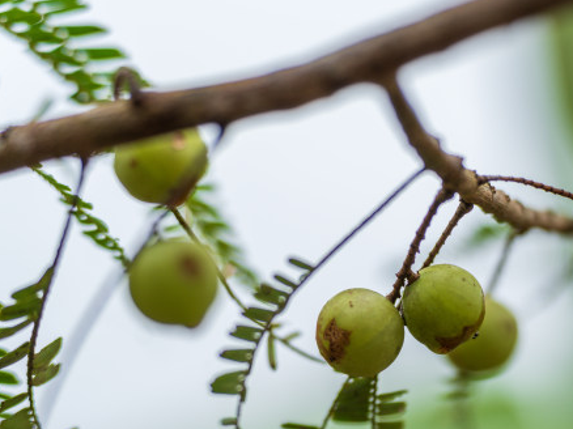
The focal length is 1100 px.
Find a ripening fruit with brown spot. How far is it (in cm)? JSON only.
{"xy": [161, 166], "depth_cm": 29.0}
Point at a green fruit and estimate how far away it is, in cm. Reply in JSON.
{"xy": [442, 308], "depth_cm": 28.5}
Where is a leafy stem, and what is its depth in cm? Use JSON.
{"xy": [30, 387], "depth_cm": 28.8}
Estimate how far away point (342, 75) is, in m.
0.222
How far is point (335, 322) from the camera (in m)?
0.284
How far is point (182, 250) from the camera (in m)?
0.320
